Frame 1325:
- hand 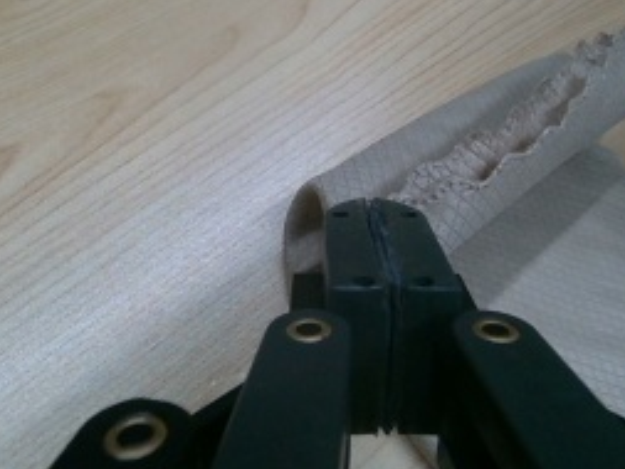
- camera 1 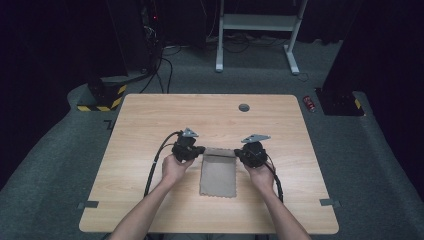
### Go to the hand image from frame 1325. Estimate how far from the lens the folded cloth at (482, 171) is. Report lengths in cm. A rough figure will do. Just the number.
11

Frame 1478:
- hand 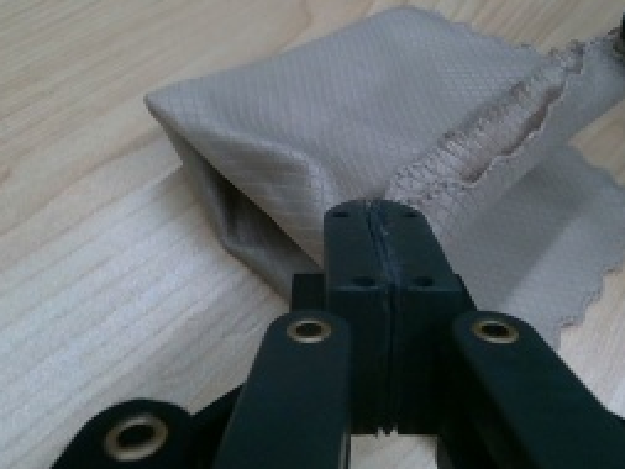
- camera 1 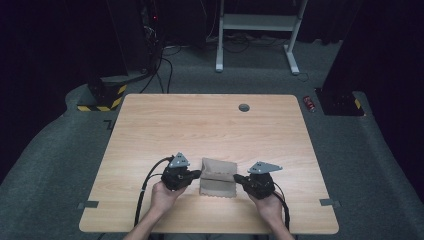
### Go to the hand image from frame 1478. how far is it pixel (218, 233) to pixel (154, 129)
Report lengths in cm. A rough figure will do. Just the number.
5

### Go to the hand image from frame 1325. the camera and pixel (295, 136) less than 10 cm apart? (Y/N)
N.

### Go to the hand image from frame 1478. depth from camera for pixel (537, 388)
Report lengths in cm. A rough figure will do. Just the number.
6

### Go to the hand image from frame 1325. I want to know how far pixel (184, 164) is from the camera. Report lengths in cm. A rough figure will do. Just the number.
16

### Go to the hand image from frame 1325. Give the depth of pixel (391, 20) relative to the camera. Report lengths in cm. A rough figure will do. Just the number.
20

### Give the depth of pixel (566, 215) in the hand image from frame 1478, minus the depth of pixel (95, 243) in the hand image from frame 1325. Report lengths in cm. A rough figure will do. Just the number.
4

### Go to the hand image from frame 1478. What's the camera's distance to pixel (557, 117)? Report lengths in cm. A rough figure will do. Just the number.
14

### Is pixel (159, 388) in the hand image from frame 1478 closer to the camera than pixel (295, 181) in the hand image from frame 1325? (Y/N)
Y.

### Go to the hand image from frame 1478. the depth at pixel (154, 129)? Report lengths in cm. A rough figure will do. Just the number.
18

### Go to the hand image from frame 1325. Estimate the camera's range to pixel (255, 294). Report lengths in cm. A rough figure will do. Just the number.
15

